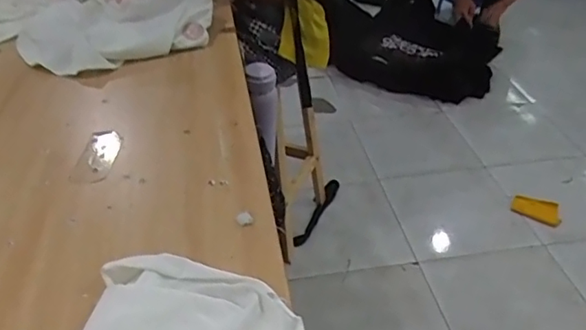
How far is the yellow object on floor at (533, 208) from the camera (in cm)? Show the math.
Opposite edges: (511, 202), (561, 220)
Actual size ≈ 17.2 cm
Size in pixels = √((561 - 511)² + (220 - 202)²) = 53 px
Focal length ≈ 550 px
Depth = focal length · actual size / size in pixels = 550 · 17.2 / 53 = 178.5 cm
